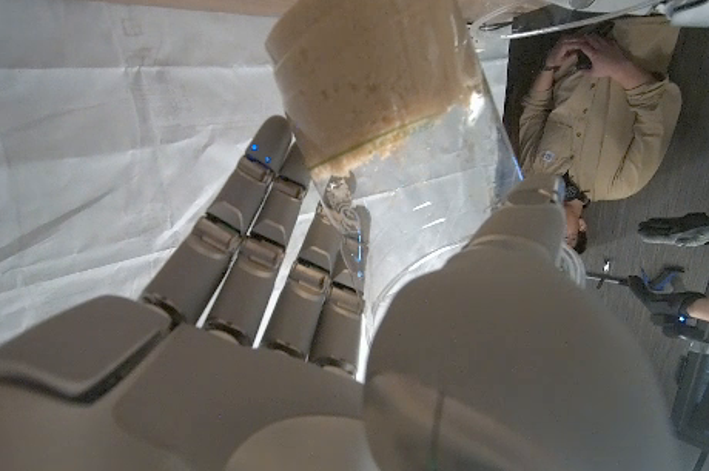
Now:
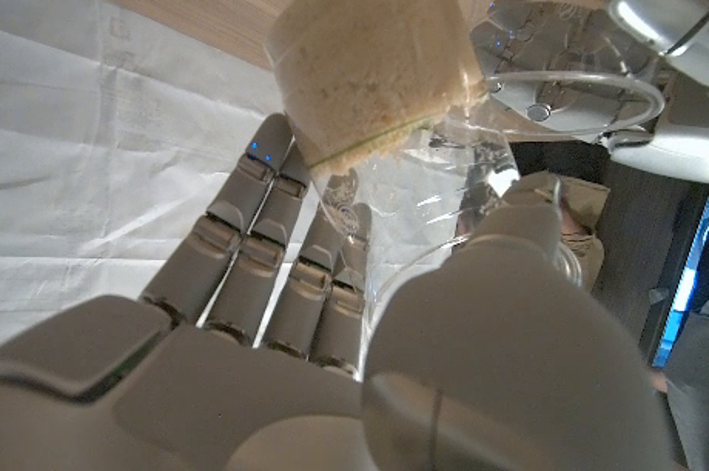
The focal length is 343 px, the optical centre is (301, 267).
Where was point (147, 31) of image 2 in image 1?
[154, 20]
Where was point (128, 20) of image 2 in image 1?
[136, 16]
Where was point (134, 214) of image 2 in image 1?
[190, 200]
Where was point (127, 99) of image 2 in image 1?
[156, 94]
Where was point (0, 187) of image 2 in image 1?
[80, 209]
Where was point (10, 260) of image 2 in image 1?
[105, 269]
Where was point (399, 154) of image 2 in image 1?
moved
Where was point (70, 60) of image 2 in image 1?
[99, 75]
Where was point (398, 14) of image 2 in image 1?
moved
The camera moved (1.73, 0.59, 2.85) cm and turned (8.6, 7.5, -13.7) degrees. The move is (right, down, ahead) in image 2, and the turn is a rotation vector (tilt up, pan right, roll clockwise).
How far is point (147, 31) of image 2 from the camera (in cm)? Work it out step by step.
In image 1: (154, 20)
Lens distortion: small, but non-square pixels can throw off triangulation
Depth by eye: about 47.8 cm
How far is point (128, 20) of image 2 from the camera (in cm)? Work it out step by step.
In image 1: (136, 16)
Lens distortion: small, but non-square pixels can throw off triangulation
Depth by eye: about 46.3 cm
